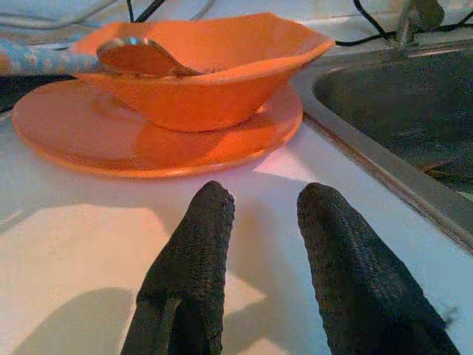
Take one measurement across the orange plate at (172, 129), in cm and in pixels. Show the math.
Physical size ≈ 17.8 cm
Edges: (14, 126), (294, 133)
Size in the image = √((294 − 14)² + (133 − 126)²) = 280 px
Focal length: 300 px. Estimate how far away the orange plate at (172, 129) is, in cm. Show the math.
Distance from the camera = focal length × physical size ÷ size in the image = 300 × 17.8 ÷ 280 = 19.1 cm
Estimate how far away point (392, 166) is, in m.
0.181
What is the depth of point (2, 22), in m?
0.301
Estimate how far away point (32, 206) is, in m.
0.156
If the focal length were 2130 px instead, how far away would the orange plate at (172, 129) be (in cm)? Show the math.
Distance from the camera = focal length × physical size ÷ size in the image = 2130 × 17.8 ÷ 280 = 135.4 cm
